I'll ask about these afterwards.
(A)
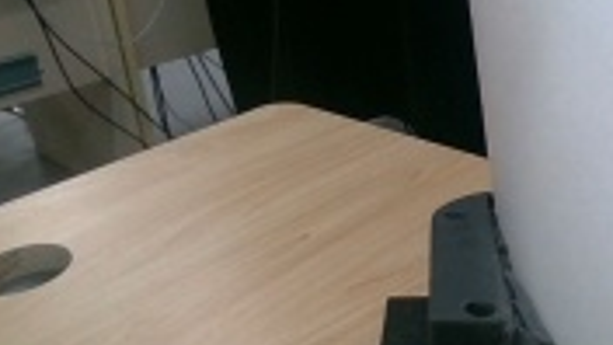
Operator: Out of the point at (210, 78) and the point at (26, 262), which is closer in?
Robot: the point at (26, 262)
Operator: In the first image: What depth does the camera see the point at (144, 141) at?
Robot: 1.76 meters
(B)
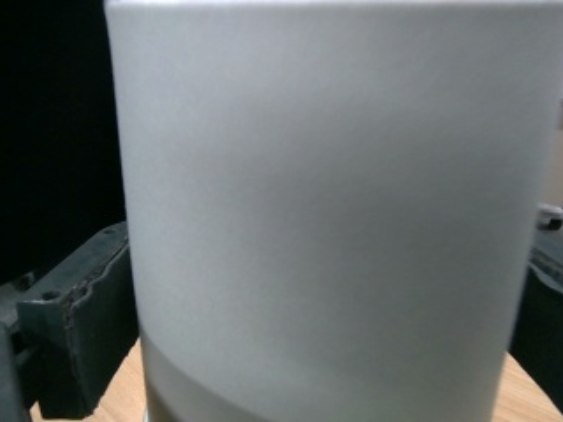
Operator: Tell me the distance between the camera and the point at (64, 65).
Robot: 1.02 meters
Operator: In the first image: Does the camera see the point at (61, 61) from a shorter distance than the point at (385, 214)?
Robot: no
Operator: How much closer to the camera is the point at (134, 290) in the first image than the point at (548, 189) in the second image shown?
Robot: 0.92 meters
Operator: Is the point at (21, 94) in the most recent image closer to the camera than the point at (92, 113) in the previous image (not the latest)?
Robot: yes
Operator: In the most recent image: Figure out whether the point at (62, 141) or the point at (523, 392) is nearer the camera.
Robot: the point at (523, 392)
